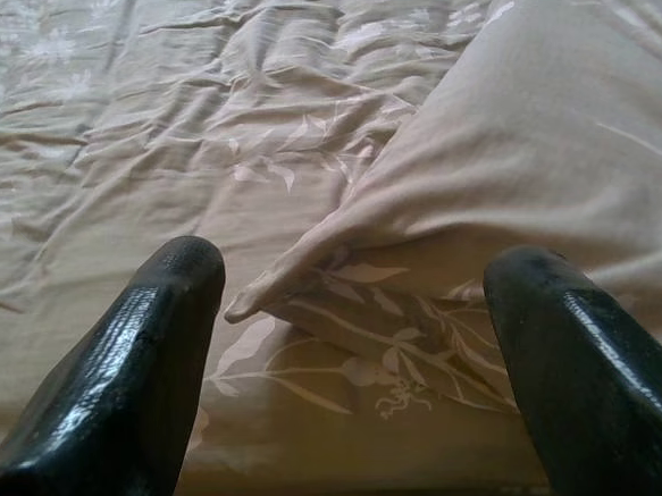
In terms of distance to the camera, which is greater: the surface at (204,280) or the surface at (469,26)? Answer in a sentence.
The surface at (469,26), it's more distant.
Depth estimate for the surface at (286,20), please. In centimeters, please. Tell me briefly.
About 58.5 centimeters from the camera.
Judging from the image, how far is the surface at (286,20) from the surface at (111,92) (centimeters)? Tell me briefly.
Around 23.6 centimeters.
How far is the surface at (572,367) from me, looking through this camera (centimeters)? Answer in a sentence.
It's roughly 7.1 centimeters from the lens.
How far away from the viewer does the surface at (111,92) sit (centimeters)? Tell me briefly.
Roughly 53.3 centimeters.
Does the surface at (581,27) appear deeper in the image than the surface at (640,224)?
Yes.
